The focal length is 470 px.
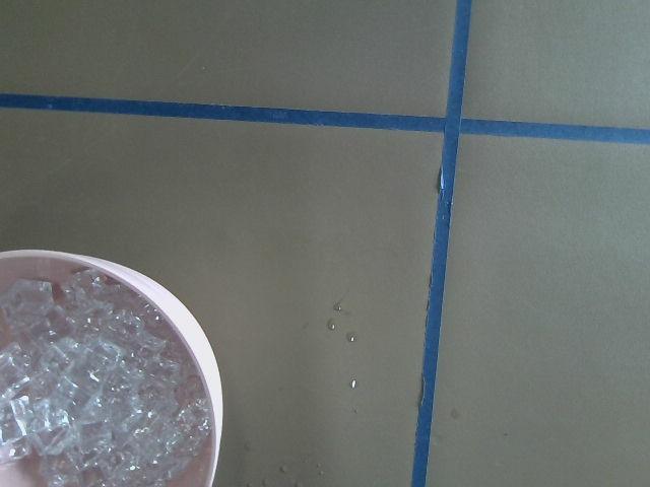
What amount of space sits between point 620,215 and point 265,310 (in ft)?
0.85

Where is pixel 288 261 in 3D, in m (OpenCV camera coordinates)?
(-0.027, 0.014, 0.342)

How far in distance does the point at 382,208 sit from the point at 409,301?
7.1cm

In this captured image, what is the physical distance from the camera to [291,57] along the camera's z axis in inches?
12.95

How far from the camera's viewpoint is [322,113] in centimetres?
33.1

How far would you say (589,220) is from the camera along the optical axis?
328 millimetres

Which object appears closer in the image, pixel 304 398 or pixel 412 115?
pixel 412 115

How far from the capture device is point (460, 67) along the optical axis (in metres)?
0.32

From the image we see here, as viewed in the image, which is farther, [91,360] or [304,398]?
[304,398]

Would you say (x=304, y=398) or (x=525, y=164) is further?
(x=304, y=398)

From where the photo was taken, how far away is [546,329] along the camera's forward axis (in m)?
0.34

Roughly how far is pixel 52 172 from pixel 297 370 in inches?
9.18

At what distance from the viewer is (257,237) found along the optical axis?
342 mm

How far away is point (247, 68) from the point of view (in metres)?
0.33

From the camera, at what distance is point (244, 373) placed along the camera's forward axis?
1.156 ft

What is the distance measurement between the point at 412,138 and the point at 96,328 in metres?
0.25

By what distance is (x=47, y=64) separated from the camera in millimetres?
339

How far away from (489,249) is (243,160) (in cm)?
18.6

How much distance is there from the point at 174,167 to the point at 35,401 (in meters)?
0.18

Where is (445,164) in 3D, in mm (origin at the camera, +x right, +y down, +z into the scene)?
(84, -54, 330)

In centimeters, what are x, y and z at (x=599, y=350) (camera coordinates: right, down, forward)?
(19.6, 7.8, 33.6)
